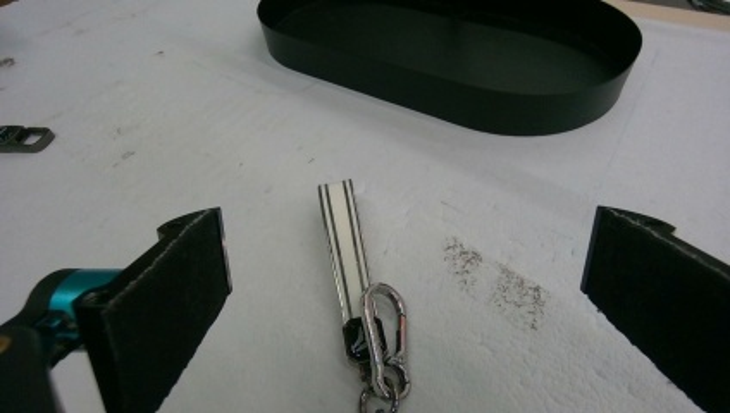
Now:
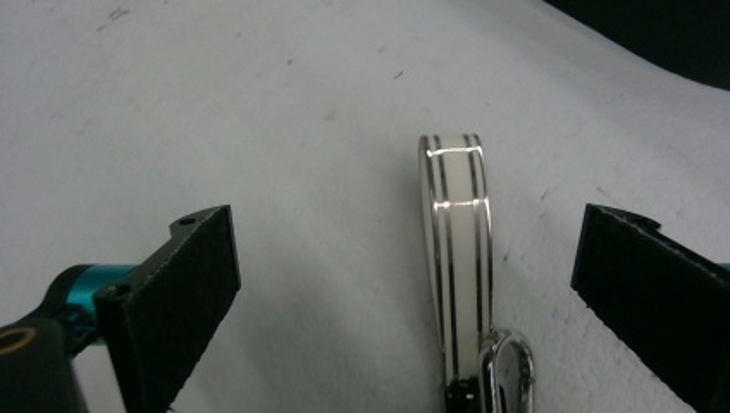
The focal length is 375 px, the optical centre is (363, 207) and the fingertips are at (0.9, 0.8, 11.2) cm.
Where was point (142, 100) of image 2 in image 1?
[143, 201]
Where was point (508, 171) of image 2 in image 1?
[384, 202]
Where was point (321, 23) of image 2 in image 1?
[260, 139]
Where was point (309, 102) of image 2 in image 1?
[253, 184]
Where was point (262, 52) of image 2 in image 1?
[222, 161]
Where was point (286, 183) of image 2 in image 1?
[240, 232]
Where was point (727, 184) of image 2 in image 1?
[521, 186]
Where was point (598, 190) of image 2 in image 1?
[442, 203]
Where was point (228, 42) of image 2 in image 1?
[200, 159]
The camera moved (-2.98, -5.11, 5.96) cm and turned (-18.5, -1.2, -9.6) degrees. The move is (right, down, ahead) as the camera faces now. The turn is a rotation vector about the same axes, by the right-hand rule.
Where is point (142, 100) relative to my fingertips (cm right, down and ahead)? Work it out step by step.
Same point in image 1: (143, 201)
Lens distortion: small
Without the rotation = (143, 201) rotated by (18.5, 1.2, 9.6) degrees = (152, 37)
Shift in y = 37 - 100 = -63 px
Pixels from centre = 37 - 207 = -170 px
Depth = (focal length · move down - pixels from centre · move ahead) / shift = (375 · (-5.11) - (-170) · 5.96) / (-63) = (-1916.25 - (-1013.2)) / (-63) = -903.05 / (-63) = 14.3 cm
Right of the camera = (x - centre x) · depth / focal length = (142 - 363) · 14.3 / 375 = -8.4 cm
Down from the camera = (y - centre y) · depth / focal length = (100 - 207) · 14.3 / 375 = -4.1 cm
From the fingertips = (right, down, depth) - fingertips = (-8.4, -4.1, 14.3) - (0.9, 0.8, 11.2) = (-9.3, -4.9, 3.1) cm
Between the fingers? no
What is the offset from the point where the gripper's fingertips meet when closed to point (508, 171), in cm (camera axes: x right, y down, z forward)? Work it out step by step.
Same point in image 1: (384, 202)
Lens distortion: small
Without the rotation = (384, 202) rotated by (18.5, 1.2, 9.6) degrees = (405, 81)
Shift in x = 405 - 508 = -103 px
Pixels from centre = 405 - 363 = 42 px
Depth = (focal length · move right - pixels from centre · move ahead) / shift = (375 · (-2.98) - 42 · 5.96) / (-103) = (-1117.5 - 250.32) / (-103) = -1367.82 / (-103) = 13.3 cm
Right of the camera = (x - centre x) · depth / focal length = (508 - 363) · 13.3 / 375 = 5.1 cm
Down from the camera = (y - centre y) · depth / focal length = (171 - 207) · 13.3 / 375 = -1.3 cm
From the fingertips = (right, down, depth) - fingertips = (5.1, -1.3, 13.3) - (0.9, 0.8, 11.2) = (4.2, -2.1, 2.1) cm
Between the fingers? no
